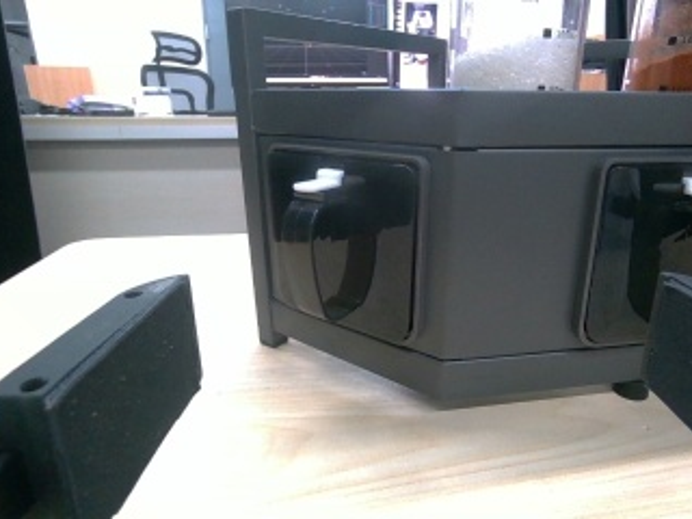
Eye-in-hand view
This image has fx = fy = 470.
Estimate the real-world distance between the spot at (137,195) and the spot at (189,189). A rough figure will do.
Answer: approximately 6 in
Check whether the distance from the camera to the spot at (137,195) is below 30 in.
Answer: no
Is the spot at (396,215) at a shallower depth than the spot at (18,420)?
Answer: no
Does the spot at (184,98) lie beyond 79 in of the camera?
Answer: yes
The spot at (258,295) or the spot at (189,189), farther from camera?
Answer: the spot at (189,189)
Depth reading at the spot at (690,204)? A rough figure will do.
Answer: approximately 6 in
Judging from the image, how far is the spot at (690,204) from the spot at (396,215)? A rough figure will do.
Answer: approximately 4 in
How far is the spot at (18,420) to the spot at (184,98)? A rough figure will do.
Answer: approximately 108 in
